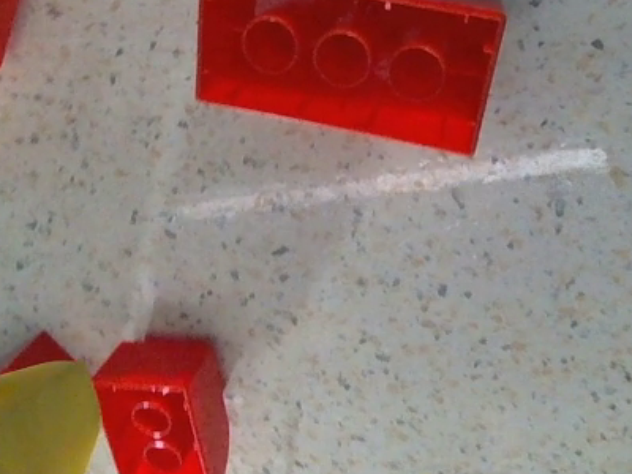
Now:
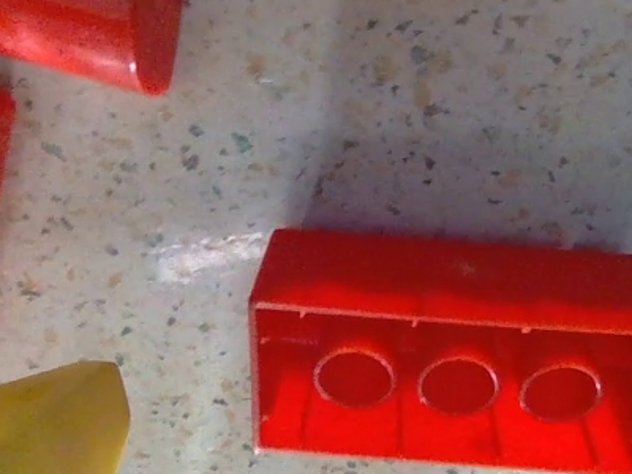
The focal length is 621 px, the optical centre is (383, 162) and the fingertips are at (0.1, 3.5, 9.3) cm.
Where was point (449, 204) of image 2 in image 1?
out of view
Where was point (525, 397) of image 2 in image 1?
[388, 75]
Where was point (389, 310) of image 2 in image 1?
out of view
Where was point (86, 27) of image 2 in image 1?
out of view
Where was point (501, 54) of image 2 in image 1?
out of view
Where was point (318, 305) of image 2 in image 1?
out of view
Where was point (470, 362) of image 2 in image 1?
[351, 37]
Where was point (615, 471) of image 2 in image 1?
[456, 148]
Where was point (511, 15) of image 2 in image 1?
out of view
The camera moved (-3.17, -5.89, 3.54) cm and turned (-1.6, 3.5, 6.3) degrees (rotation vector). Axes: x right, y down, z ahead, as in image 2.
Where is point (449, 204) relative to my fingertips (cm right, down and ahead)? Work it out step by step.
Same point in image 1: out of view, so can't triangulate
Depth by eye: about 10.7 cm
Right of the camera = (x - centre x) * depth / focal length = (449 - 383) * 10.7 / 621 = 1.1 cm
Down from the camera = (y - centre y) * depth / focal length = (204 - 162) * 10.7 / 621 = 0.7 cm
Offset = (right, down, depth) - fingertips = (1.1, 0.7, 10.7) - (0.1, 3.5, 9.3) = (1.0, -2.8, 1.4) cm
Would closing now pinch that exact spot? no
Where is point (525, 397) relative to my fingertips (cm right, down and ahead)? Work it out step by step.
Same point in image 1: (388, 75)
Lens distortion: small
With the camera's turn undone = (388, 75) rotated by (1.6, -3.5, -6.3) degrees = (339, 59)
Parallax in y = 59 - 397 = -338 px
Pixels from centre = 59 - 162 = -103 px
Depth = (focal length * move down - pixels from centre * move ahead) / parallax = (621 * (-5.89) - (-103) * 3.54) / (-338) = (-3657.69 - (-364.62)) / (-338) = -3293.07 / (-338) = 9.7 cm
Right of the camera = (x - centre x) * depth / focal length = (525 - 383) * 9.7 / 621 = 2.2 cm
Down from the camera = (y - centre y) * depth / focal length = (397 - 162) * 9.7 / 621 = 3.7 cm
Offset = (right, down, depth) - fingertips = (2.2, 3.7, 9.7) - (0.1, 3.5, 9.3) = (2.1, 0.2, 0.4) cm
Would closing now pinch that exact spot? maybe
